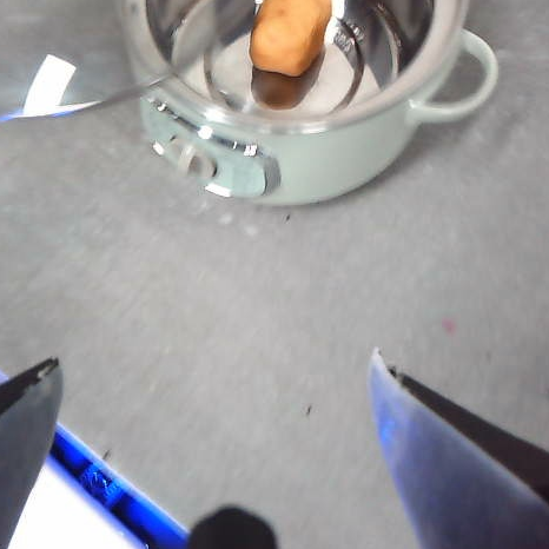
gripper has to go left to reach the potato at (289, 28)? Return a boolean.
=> false
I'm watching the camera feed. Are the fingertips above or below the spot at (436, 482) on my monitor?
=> above
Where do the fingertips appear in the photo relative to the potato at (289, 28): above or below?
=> below
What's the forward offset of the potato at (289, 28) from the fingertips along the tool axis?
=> 13.3 in
